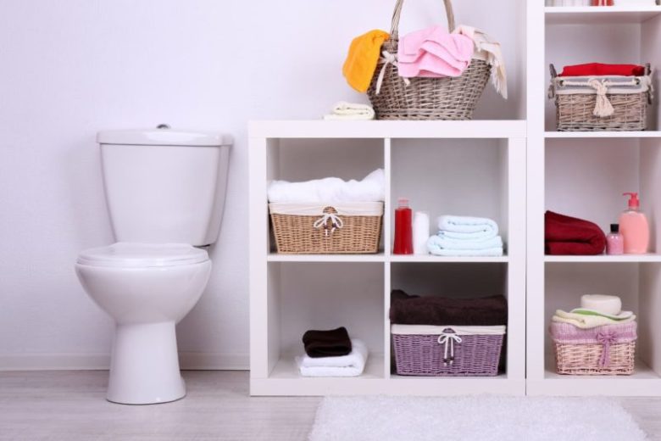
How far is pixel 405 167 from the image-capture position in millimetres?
3031

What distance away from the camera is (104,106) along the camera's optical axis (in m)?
3.08

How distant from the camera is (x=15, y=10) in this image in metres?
3.07

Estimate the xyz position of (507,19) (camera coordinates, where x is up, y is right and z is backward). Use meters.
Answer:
(0.65, 0.58, -2.97)

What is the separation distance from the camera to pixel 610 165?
9.78 ft

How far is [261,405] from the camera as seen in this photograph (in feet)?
8.52

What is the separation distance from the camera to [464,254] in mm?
2686

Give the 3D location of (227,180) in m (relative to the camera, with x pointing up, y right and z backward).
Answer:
(0.14, -0.35, -3.06)

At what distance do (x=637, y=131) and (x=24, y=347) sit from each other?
2.13 metres

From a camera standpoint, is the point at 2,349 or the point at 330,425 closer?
the point at 330,425

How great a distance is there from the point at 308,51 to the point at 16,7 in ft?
3.28

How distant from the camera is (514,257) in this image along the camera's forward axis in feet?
8.76

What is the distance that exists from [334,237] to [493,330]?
1.78 feet

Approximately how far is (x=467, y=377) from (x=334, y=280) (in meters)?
0.61

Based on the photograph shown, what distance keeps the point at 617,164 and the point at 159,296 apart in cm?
153

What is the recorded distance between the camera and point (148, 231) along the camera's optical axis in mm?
2906

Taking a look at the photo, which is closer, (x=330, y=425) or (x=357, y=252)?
(x=330, y=425)

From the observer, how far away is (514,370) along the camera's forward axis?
8.80ft

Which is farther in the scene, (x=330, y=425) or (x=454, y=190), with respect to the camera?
(x=454, y=190)

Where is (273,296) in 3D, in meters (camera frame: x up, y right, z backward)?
(-0.24, -0.18, -2.86)

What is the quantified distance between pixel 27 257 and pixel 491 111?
5.41ft
